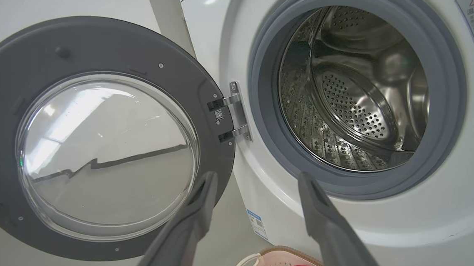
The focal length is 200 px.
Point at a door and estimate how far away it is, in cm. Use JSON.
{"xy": [110, 41], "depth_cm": 29.9}
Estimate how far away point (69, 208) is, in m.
0.32
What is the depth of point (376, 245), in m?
0.32
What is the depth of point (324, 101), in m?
0.60
